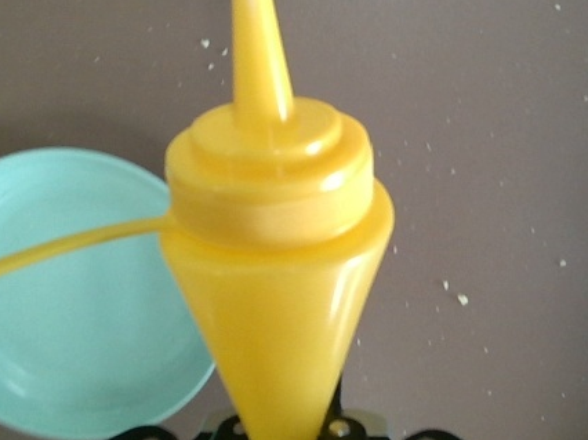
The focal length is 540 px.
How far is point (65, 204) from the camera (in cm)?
34.5
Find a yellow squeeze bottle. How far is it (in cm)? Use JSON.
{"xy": [276, 233], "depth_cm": 8.9}
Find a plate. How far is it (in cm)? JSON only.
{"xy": [80, 345], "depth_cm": 36.8}
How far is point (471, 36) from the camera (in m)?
0.352
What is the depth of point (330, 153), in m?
0.093
